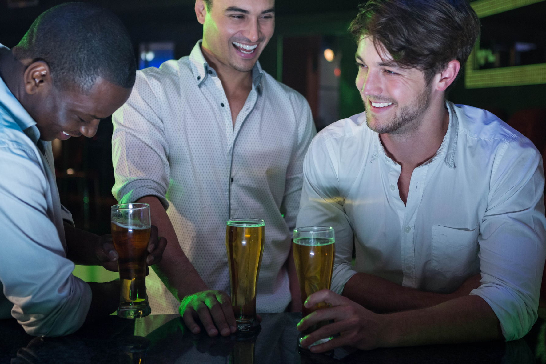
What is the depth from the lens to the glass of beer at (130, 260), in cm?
124.5
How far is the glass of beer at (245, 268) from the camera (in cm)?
119.8
